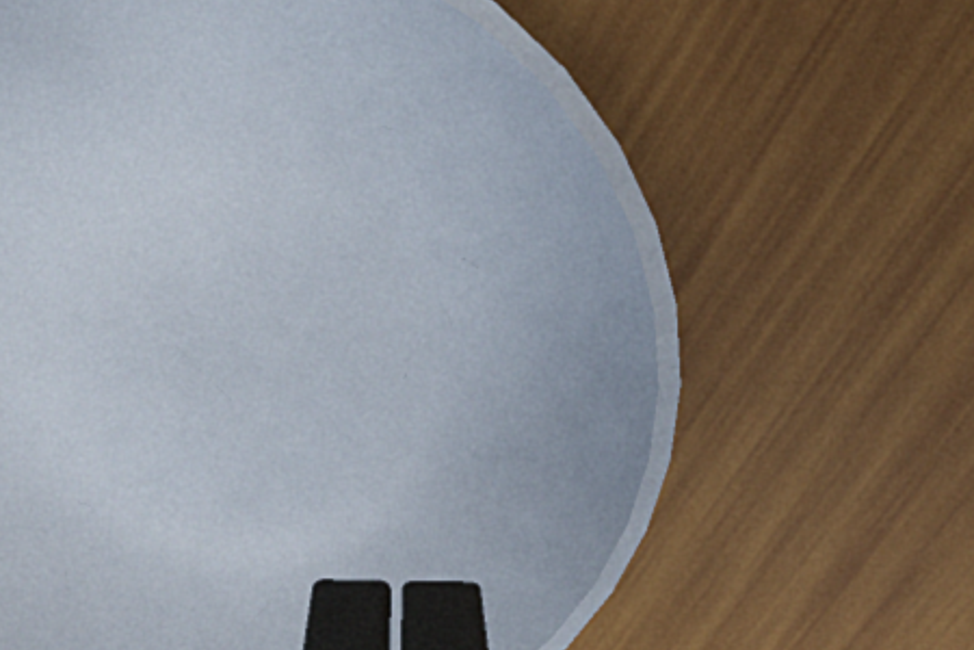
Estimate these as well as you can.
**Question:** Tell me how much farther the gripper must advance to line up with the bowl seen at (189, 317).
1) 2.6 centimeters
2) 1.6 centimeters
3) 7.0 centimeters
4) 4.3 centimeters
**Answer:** 3

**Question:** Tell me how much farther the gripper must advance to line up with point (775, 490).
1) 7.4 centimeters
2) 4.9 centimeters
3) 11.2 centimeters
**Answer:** 1

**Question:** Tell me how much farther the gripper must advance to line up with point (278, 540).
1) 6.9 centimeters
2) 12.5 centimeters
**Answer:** 1

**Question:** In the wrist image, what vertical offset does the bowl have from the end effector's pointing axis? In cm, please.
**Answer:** 0.8 centimeters up

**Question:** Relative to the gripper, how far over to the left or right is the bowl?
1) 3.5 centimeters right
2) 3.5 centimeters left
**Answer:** 2

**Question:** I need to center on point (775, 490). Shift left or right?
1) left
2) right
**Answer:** 2

